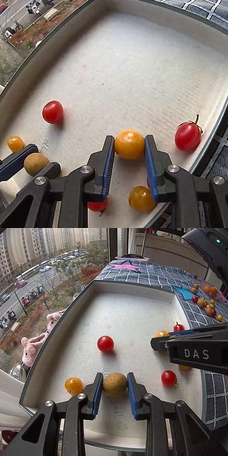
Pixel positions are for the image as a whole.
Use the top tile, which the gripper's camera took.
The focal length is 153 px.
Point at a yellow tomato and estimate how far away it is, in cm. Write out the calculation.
Pixel: (129, 144)
Edge pixels: (114, 144), (144, 144)
Size in the image = 144 - 114 = 30 px
Real size ≈ 2.3 cm
Depth = focal length · real size / size in the image = 153 · 2.3 / 30 = 11.7 cm
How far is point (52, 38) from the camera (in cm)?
17.0
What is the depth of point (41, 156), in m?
0.121
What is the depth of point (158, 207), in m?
0.088
